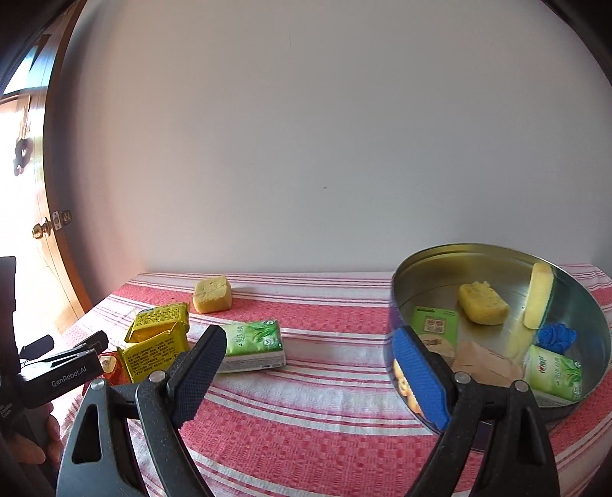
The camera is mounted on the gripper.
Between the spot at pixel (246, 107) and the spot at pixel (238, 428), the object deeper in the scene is the spot at pixel (246, 107).
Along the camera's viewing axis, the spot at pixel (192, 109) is 30.9 centimeters out.
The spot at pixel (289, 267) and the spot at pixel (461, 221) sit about 29.0 centimeters from each other.
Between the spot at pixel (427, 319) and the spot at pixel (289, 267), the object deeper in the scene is the spot at pixel (289, 267).
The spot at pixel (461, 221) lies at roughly 30.7 centimeters from the camera.
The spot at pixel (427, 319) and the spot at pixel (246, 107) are 36.7 centimeters apart.
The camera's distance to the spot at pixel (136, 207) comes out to 41.4 centimeters.
